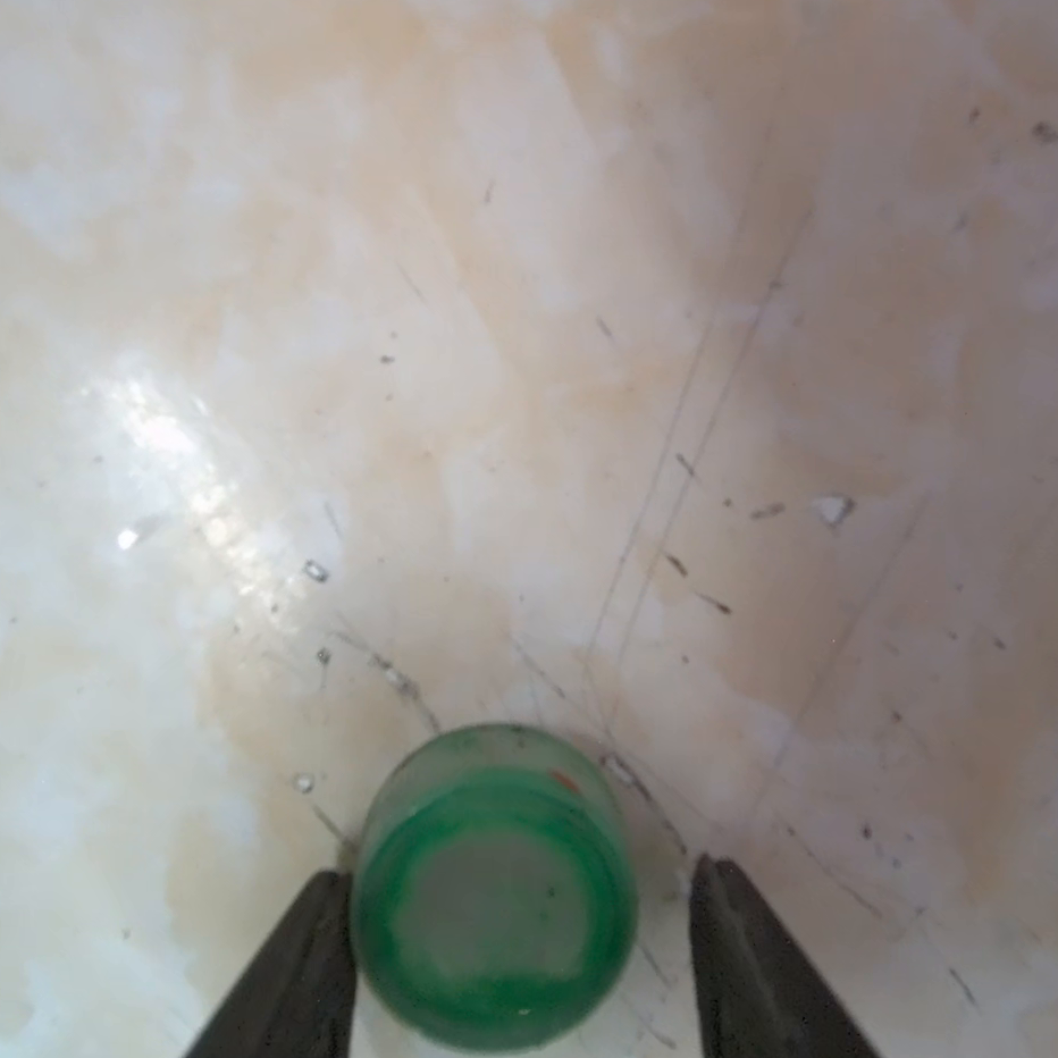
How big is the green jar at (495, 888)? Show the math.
Real size ≈ 3.2 cm
Edge pixels: (353, 888), (636, 888)
Apparent size = 636 - 353 = 283 px
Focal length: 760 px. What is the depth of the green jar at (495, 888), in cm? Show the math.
Distance from the camera = focal length · real size / apparent size = 760 · 3.2 / 283 = 8.6 cm
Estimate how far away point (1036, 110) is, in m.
0.088
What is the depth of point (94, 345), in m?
0.087
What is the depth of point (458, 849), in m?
0.086
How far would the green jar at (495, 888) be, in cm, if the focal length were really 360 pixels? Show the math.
Distance from the camera = focal length · real size / apparent size = 360 · 3.2 / 283 = 4.1 cm
